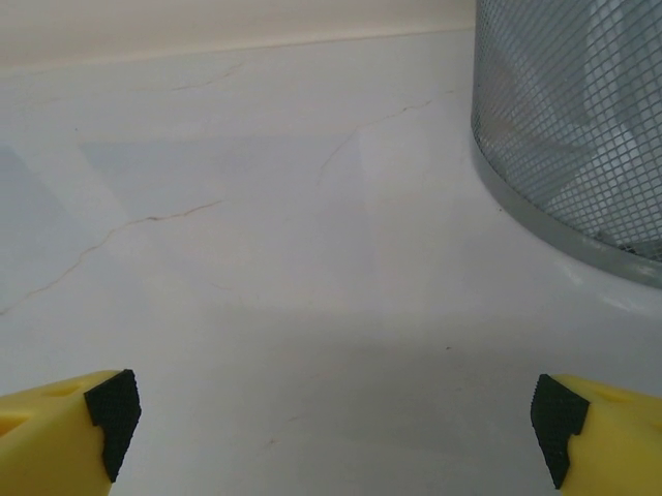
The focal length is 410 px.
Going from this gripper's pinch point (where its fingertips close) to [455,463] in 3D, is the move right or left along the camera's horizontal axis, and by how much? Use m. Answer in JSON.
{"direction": "right", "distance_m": 0.043}

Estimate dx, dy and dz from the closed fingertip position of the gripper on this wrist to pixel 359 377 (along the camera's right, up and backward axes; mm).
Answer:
(11, -20, -75)

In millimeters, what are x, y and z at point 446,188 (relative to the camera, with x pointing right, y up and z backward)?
(67, 34, -231)

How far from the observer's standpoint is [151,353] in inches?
7.57

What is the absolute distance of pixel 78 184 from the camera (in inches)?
11.60

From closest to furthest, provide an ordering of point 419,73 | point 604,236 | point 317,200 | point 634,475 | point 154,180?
1. point 634,475
2. point 604,236
3. point 317,200
4. point 154,180
5. point 419,73

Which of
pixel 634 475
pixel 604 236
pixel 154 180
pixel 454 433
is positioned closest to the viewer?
pixel 634 475

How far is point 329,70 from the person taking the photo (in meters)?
0.343

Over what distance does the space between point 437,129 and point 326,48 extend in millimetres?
165

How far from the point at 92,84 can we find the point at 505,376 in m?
0.452

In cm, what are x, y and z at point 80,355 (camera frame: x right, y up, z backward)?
(-12.2, -5.3, -19.8)

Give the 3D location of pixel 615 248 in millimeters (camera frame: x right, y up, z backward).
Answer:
(123, 0, -173)

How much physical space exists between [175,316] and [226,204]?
80mm

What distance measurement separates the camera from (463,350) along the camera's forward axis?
169 millimetres

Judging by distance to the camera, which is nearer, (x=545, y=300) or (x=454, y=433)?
(x=454, y=433)

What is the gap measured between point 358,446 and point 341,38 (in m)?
0.362

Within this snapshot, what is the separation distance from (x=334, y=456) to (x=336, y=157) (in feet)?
0.587

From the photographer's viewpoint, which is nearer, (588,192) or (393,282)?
(588,192)

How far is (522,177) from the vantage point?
19.2 cm

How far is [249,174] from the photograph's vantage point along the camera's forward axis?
0.883ft

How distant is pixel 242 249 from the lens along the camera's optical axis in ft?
0.742

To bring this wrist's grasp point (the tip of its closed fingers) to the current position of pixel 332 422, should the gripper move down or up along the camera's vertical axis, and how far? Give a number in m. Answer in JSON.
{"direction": "down", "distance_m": 0.035}

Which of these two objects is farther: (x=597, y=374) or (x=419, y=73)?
(x=419, y=73)

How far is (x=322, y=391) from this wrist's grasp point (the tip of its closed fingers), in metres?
0.078

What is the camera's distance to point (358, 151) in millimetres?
266

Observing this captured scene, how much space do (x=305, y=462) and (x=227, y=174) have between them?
0.188 m

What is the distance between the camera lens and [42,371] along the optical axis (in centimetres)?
19.5
